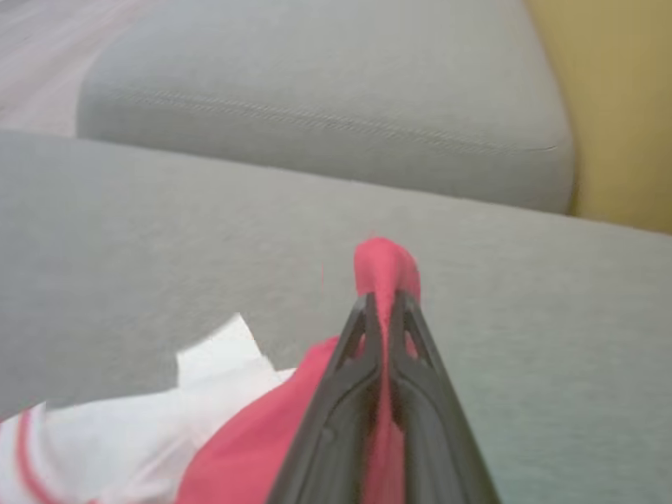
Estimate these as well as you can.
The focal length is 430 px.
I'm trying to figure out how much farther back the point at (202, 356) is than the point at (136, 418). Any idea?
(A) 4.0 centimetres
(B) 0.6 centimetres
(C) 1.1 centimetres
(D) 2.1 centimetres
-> (A) 4.0 centimetres
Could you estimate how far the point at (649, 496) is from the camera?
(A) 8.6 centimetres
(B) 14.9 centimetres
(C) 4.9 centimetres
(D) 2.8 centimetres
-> (B) 14.9 centimetres
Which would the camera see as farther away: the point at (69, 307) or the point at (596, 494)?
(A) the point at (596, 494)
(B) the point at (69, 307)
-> (B) the point at (69, 307)
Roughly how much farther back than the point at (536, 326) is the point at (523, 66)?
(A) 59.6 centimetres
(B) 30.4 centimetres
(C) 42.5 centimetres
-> (B) 30.4 centimetres
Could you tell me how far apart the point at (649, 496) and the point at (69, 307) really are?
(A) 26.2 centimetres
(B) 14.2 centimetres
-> (A) 26.2 centimetres
